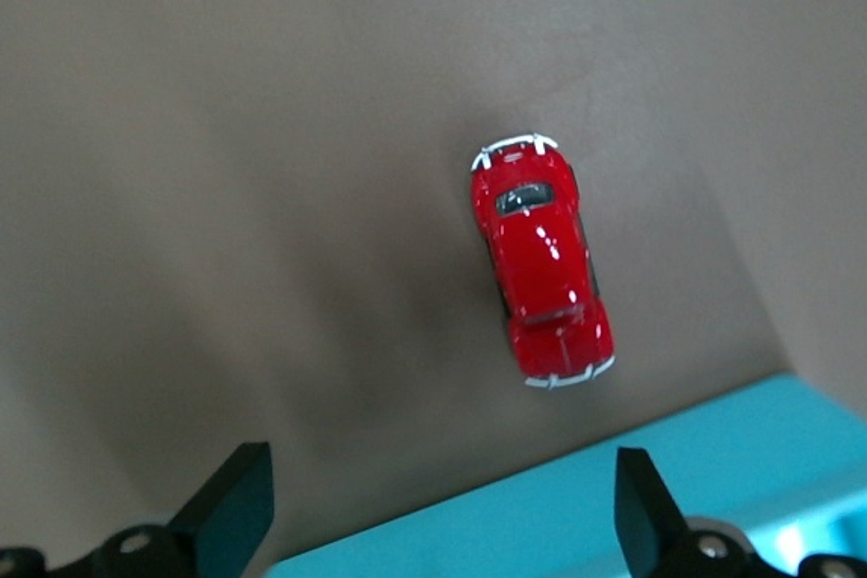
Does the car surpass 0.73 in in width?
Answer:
yes
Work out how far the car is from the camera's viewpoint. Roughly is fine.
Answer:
10 in
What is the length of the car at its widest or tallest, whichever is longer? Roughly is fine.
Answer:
5 in
